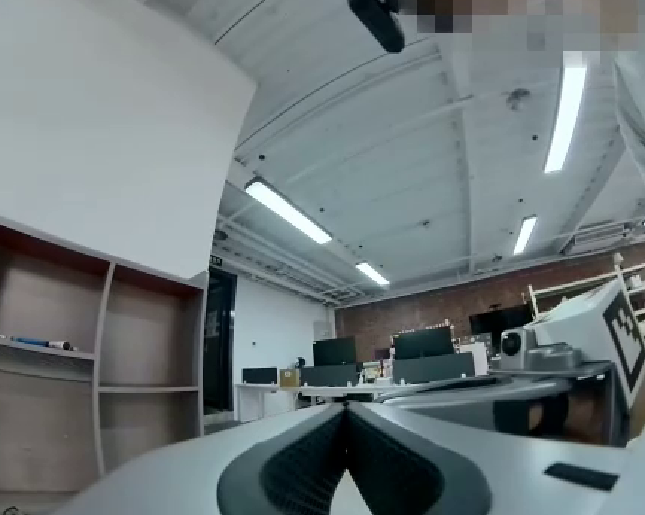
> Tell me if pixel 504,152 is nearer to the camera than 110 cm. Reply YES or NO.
NO
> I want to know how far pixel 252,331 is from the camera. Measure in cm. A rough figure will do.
Roughly 352 cm.
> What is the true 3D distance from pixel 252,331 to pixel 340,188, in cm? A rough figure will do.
About 261 cm.
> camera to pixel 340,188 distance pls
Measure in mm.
2381 mm or so.
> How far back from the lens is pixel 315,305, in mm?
I'd say 4827 mm.
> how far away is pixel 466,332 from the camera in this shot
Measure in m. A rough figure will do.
Close to 3.56 m.
